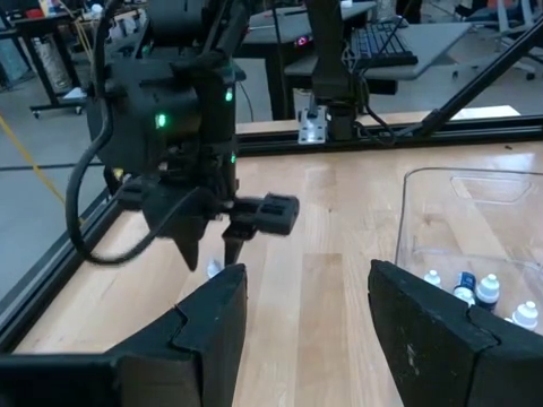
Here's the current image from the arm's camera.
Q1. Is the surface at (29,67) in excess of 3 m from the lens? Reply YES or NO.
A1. YES

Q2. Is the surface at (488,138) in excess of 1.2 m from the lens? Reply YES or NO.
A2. NO

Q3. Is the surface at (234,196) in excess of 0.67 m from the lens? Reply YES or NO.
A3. NO

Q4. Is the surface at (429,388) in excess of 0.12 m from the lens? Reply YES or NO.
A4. NO

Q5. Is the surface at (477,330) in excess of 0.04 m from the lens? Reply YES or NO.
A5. YES

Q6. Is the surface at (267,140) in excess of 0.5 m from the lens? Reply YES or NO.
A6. YES

